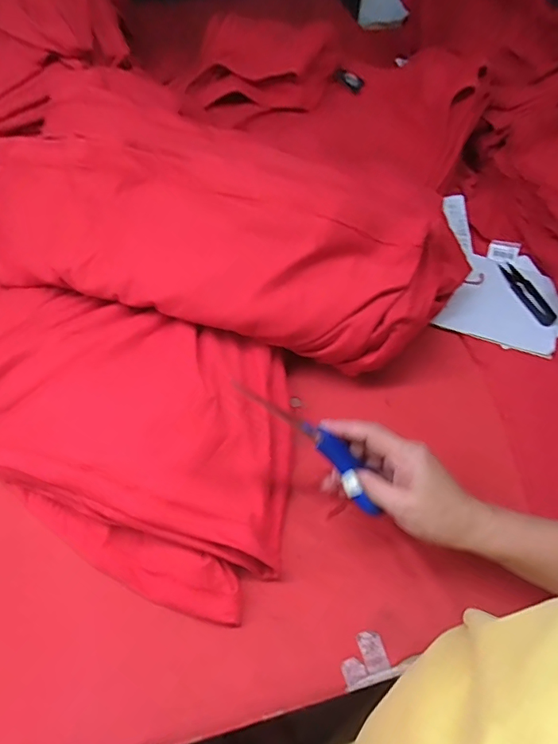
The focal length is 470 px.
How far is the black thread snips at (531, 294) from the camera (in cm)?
55.5
